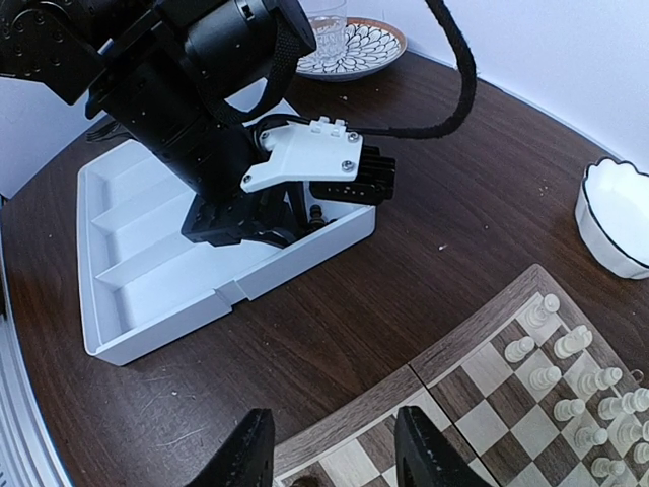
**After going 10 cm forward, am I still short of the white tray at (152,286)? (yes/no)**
yes

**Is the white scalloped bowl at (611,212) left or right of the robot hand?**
right

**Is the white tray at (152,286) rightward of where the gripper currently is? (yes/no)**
no

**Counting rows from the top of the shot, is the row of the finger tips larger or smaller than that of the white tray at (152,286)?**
larger

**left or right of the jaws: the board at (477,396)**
right

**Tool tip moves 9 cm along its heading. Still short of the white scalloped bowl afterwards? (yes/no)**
yes

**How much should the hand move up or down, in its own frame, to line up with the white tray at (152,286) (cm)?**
down by 7.6 cm

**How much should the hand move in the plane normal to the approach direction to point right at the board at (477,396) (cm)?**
right by 10.0 cm, down by 9.5 cm

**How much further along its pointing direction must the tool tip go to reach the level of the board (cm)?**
8.4 cm

